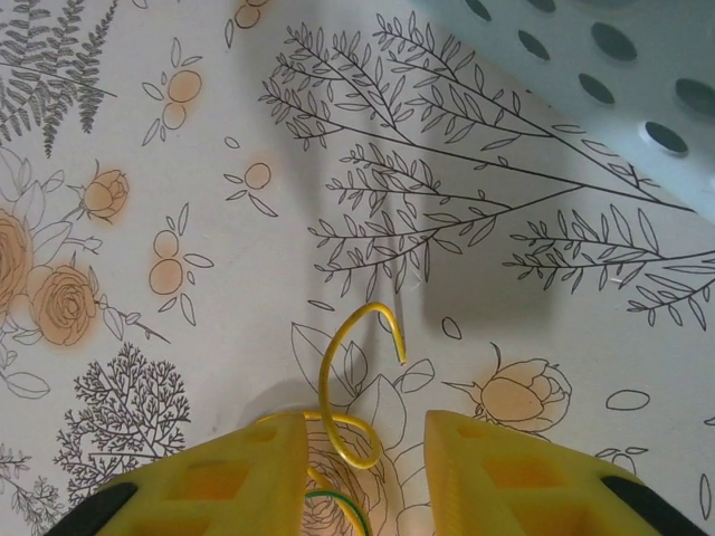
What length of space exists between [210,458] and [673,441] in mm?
91

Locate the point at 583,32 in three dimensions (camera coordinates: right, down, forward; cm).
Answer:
(3.5, -3.6, 6.7)

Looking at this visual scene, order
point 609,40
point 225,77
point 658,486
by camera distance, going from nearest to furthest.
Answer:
point 609,40
point 658,486
point 225,77

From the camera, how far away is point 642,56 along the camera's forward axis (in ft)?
0.200

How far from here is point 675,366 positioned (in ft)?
0.295

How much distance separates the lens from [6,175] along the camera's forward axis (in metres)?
0.161

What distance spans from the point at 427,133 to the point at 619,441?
8.3cm

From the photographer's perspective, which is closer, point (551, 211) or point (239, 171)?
point (551, 211)

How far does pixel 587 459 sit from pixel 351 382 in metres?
0.057

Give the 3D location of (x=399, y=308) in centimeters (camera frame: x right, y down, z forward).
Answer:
(1.0, 1.0, 10.9)

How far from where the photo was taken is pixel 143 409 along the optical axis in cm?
13.1

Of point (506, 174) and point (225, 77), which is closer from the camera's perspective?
point (506, 174)

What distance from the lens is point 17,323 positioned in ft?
0.496

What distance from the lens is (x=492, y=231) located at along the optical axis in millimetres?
104

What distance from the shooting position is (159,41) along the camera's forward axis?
5.68 inches

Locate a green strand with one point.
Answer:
[349, 503]

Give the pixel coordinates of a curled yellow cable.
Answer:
(325, 386)

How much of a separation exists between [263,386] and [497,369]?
2.43 inches

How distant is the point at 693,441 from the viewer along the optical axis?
8.8 centimetres
